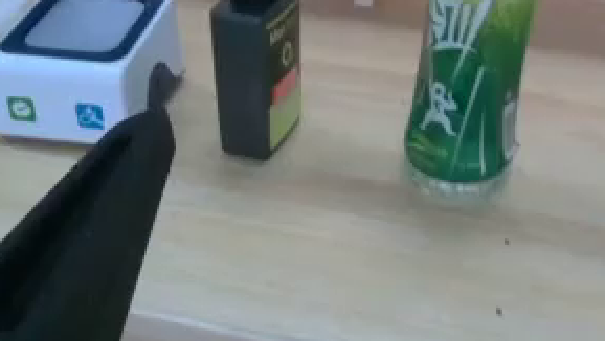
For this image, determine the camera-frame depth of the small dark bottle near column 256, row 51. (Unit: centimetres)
41.6
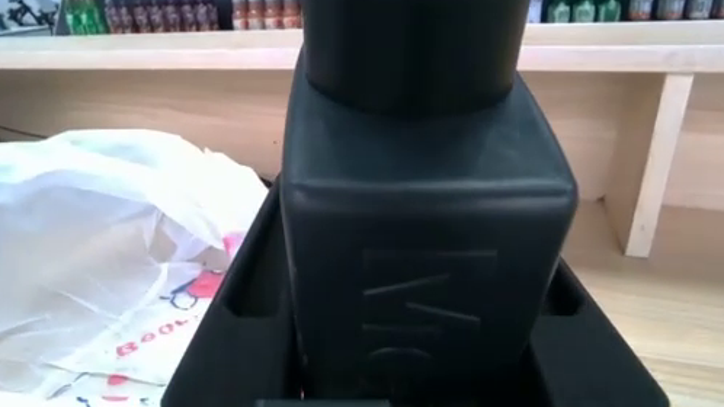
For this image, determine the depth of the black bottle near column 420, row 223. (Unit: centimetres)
5.7
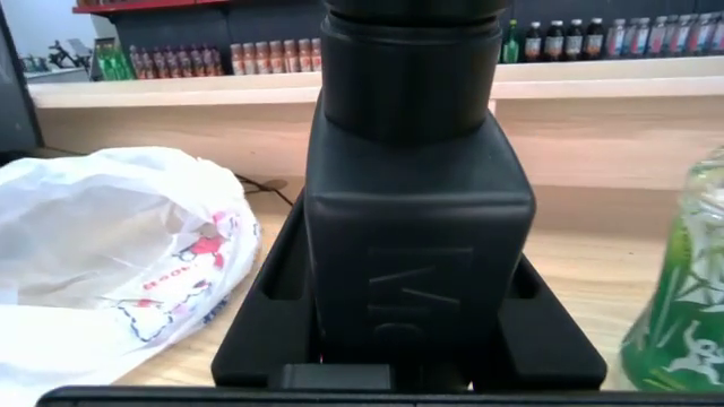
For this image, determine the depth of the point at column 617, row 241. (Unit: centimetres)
43.3
